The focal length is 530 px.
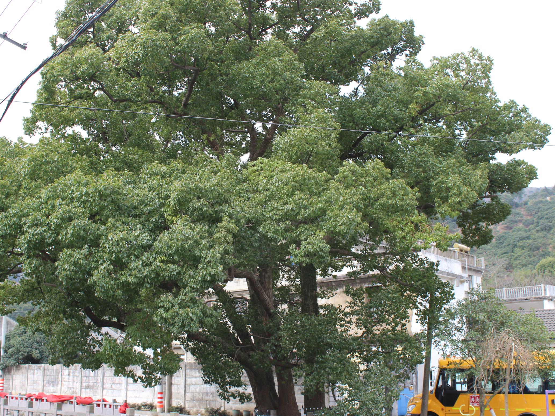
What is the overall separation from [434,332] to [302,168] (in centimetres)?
657

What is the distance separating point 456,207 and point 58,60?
10.9m

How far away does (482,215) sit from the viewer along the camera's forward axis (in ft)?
55.8

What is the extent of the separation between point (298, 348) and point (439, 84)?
7.74 metres

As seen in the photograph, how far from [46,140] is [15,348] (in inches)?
939

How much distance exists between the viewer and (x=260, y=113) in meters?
16.1

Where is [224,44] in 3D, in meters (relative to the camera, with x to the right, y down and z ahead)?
(-1.51, -4.72, 15.37)

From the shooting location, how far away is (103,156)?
1553cm

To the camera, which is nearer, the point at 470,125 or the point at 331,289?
the point at 470,125

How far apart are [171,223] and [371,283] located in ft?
41.3

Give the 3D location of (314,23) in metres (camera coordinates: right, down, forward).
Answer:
(1.23, -6.18, 17.93)

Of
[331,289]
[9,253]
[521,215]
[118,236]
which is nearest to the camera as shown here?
[118,236]

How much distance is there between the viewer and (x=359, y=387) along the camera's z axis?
12.3m

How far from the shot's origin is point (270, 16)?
1727 centimetres

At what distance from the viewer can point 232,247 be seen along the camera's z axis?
11201mm

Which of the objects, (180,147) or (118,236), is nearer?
(118,236)

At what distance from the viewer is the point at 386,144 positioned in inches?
582

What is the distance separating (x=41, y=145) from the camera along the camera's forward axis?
13088 mm

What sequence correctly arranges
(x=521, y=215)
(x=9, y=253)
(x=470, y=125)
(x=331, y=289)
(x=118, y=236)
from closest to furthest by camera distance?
(x=118, y=236) < (x=9, y=253) < (x=470, y=125) < (x=331, y=289) < (x=521, y=215)

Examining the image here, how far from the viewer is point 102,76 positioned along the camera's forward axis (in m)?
14.1

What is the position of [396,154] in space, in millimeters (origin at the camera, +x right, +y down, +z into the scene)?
(3237, -1449, 14521)

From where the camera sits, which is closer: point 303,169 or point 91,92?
point 303,169

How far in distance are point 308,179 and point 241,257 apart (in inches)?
92.7
